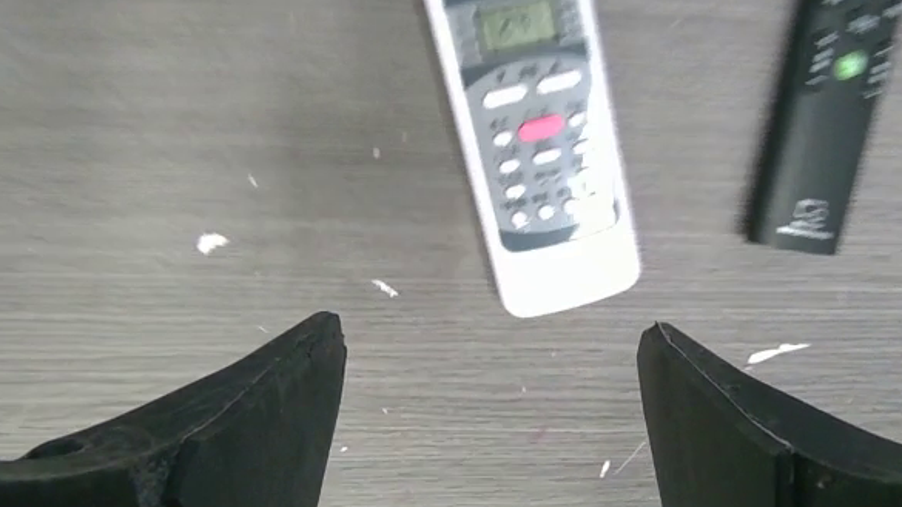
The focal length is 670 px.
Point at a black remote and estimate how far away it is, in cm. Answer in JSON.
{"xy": [838, 67], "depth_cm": 24.3}
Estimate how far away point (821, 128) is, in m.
0.248
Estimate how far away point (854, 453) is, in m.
0.075
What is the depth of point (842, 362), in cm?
29.2
